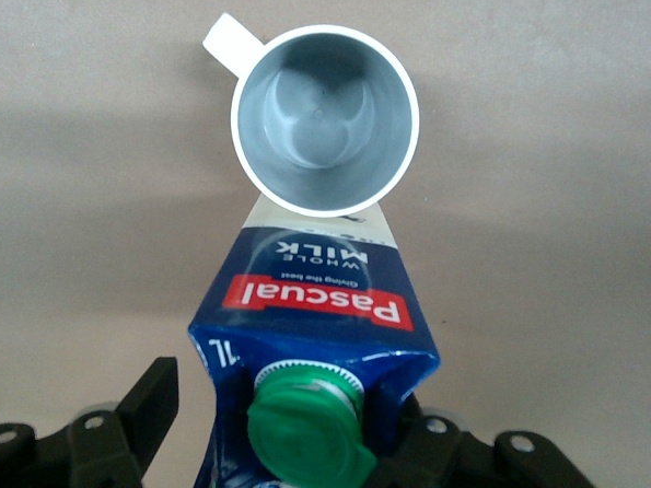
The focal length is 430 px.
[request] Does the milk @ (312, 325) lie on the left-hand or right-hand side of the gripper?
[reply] right
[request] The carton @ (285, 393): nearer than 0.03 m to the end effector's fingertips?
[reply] nope
